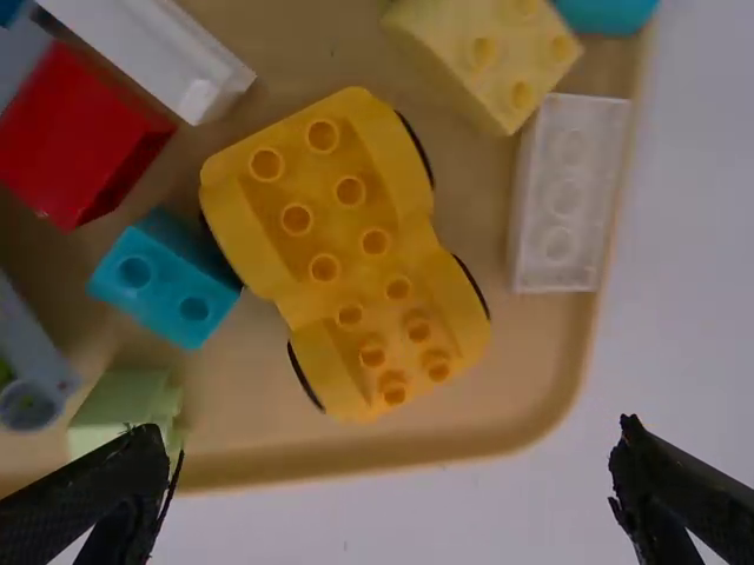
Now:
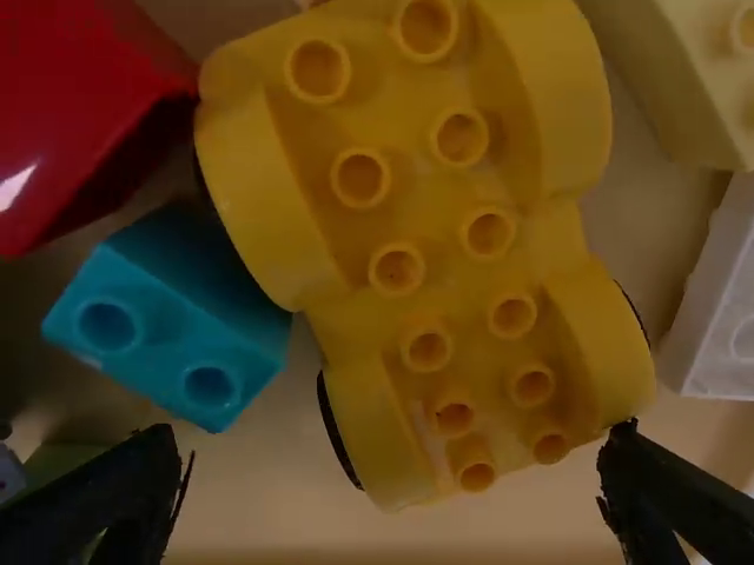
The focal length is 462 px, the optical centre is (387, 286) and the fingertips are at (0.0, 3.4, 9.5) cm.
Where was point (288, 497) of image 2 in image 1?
[271, 410]
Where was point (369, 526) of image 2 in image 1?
[332, 429]
